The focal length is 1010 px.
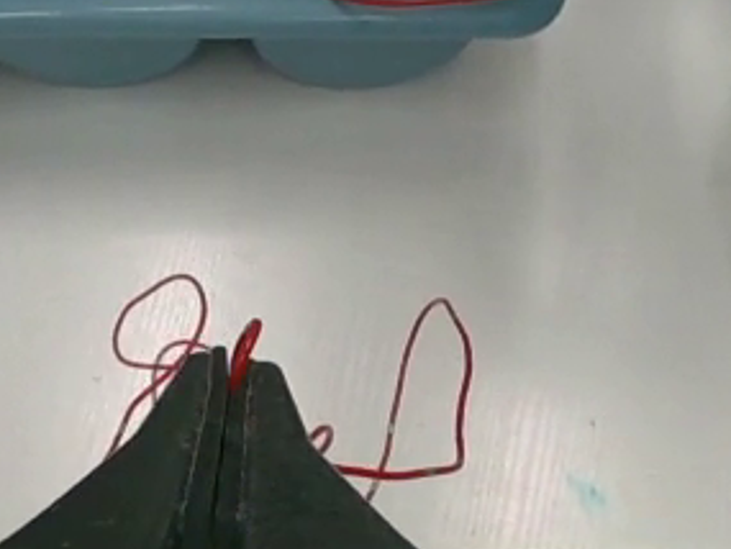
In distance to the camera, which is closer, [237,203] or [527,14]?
[527,14]

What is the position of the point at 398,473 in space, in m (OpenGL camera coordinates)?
(0.013, -0.081, -0.411)

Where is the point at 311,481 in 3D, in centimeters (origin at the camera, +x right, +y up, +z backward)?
(-0.5, -2.0, -9.6)

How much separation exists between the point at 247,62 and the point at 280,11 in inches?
3.95

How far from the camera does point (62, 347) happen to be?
0.410 m

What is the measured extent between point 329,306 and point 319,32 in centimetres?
11.8

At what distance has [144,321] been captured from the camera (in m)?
0.420

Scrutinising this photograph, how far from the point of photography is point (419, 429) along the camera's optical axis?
42.0 centimetres

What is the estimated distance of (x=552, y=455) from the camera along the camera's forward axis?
1.395ft

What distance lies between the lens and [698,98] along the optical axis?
51.6cm

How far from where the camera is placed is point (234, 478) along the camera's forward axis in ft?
0.313

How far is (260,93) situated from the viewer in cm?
47.7

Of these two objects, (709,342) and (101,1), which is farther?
(709,342)

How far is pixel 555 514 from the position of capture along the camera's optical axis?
0.415 metres

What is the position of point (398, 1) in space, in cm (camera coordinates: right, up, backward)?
(1.2, 10.7, -39.4)

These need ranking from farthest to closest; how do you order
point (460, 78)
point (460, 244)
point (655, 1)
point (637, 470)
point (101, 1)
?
point (655, 1) > point (460, 78) > point (460, 244) > point (637, 470) > point (101, 1)

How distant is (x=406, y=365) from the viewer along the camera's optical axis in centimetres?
43.1

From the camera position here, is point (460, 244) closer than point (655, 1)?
Yes

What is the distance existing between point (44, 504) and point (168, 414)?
0.970 feet

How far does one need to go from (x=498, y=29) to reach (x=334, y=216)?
11.1 cm

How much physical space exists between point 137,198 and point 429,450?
0.169m

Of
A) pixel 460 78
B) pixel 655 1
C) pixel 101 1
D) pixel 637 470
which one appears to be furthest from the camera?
pixel 655 1

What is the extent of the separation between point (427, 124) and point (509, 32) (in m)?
0.090
